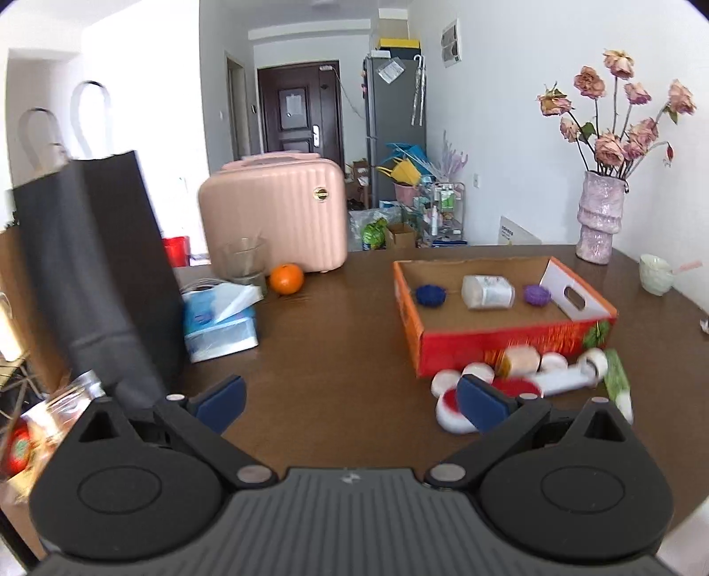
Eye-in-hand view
the point at (95,133) observed depth - 208.1cm
depth at the point at (100,119) - 203.3cm
pixel of the pink case - (275,217)
